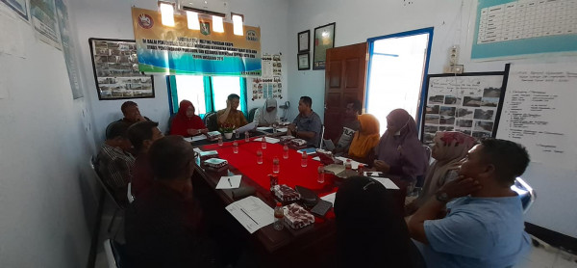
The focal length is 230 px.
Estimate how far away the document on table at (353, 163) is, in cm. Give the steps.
Endpoints: (334, 157), (364, 164)
Actual size ~ 26.8 cm
Size in the image = sqrt((364 - 334)**2 + (164 - 157)**2) = 31 px
Depth = focal length * actual size / size in the image = 230 * 26.8 / 31 = 198.8 cm
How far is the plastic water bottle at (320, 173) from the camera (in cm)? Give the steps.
Endpoints: (321, 163), (320, 183)
Actual size ~ 14.1 cm
Size in the image = sqrt((321 - 320)**2 + (183 - 163)**2) = 20 px
Depth = focal length * actual size / size in the image = 230 * 14.1 / 20 = 162.2 cm
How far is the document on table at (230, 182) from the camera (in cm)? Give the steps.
Endpoints: (217, 183), (240, 181)
Actual size ~ 17.2 cm
Size in the image = sqrt((240 - 217)**2 + (183 - 181)**2) = 23 px
Depth = focal length * actual size / size in the image = 230 * 17.2 / 23 = 172.0 cm
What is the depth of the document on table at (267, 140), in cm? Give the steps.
Endpoints: (255, 138), (279, 141)
Actual size ~ 31.0 cm
Size in the image = sqrt((279 - 255)**2 + (141 - 138)**2) = 24 px
Depth = focal length * actual size / size in the image = 230 * 31.0 / 24 = 297.1 cm
